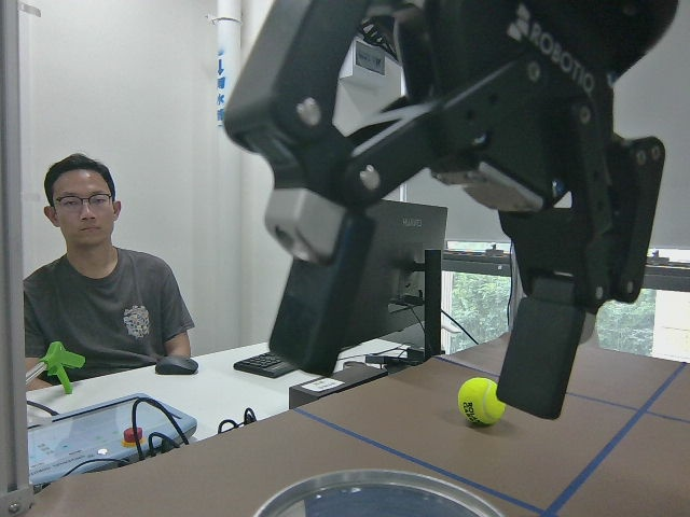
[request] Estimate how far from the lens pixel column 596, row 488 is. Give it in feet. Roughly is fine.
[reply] 2 ft.
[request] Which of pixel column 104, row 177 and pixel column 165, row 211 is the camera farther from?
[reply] Pixel column 165, row 211.
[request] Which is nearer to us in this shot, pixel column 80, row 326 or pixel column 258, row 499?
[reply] Pixel column 258, row 499.
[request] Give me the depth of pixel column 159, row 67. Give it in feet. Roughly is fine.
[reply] 8 ft.
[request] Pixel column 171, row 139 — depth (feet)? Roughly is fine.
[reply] 8 ft.
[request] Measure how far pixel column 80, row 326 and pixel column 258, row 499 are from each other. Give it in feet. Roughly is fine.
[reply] 4 ft.
